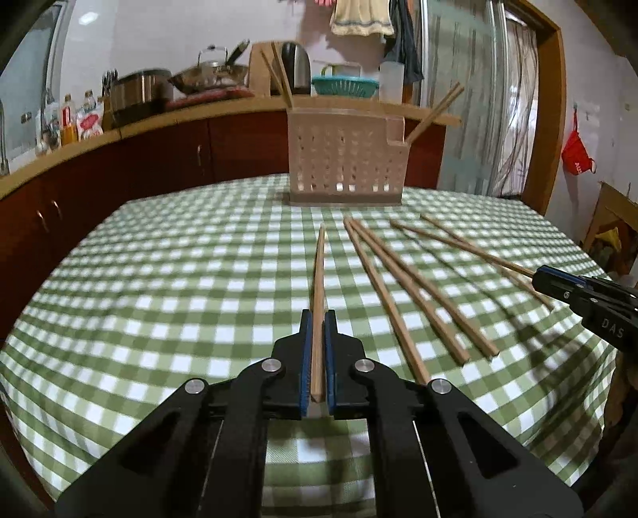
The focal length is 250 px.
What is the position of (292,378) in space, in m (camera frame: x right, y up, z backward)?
(-0.008, -0.040, -0.073)

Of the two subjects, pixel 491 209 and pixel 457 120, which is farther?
pixel 457 120

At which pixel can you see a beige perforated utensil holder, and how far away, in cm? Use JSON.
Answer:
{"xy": [345, 163], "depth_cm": 33.1}

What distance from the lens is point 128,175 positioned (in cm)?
64.7

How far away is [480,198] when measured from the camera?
0.479m

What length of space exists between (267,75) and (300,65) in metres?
0.374

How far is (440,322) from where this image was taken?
17.3 centimetres

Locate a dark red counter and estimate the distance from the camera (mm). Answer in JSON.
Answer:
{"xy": [159, 147], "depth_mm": 615}

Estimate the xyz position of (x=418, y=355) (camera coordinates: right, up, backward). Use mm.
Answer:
(68, -67, -148)

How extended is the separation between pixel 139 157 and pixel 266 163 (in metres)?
0.462

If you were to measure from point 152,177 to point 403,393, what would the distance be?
904 mm

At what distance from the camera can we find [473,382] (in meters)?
0.130

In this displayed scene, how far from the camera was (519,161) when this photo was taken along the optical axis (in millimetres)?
1480

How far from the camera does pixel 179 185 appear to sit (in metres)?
0.695

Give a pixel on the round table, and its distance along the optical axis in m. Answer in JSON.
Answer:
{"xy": [159, 279], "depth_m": 0.215}

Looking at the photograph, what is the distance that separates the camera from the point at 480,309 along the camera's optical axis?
0.189 m

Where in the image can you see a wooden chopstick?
[319,275]

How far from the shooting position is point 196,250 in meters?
0.261

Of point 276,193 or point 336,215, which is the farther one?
point 276,193

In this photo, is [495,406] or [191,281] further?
[191,281]

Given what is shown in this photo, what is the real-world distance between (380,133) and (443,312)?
253mm
